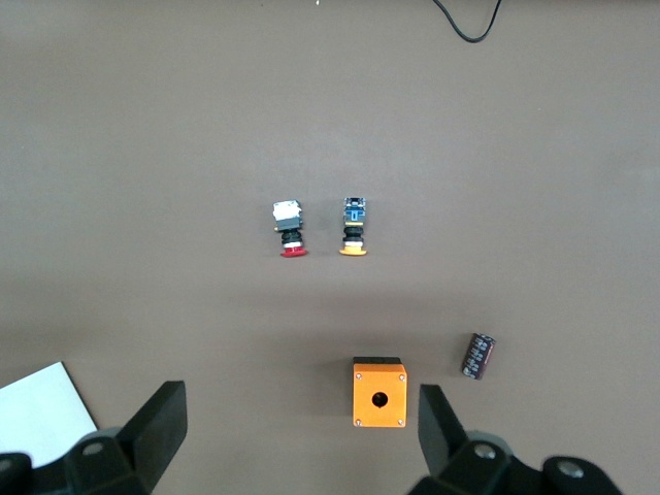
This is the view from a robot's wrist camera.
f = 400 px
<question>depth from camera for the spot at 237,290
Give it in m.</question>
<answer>0.603m</answer>
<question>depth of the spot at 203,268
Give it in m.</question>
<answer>0.602m</answer>
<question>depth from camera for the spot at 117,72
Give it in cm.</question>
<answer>58.3cm</answer>
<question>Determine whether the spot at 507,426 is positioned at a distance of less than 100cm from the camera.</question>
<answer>yep</answer>
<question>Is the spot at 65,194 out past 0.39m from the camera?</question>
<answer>yep</answer>
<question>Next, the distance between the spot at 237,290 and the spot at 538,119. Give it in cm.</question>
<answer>50.6cm</answer>
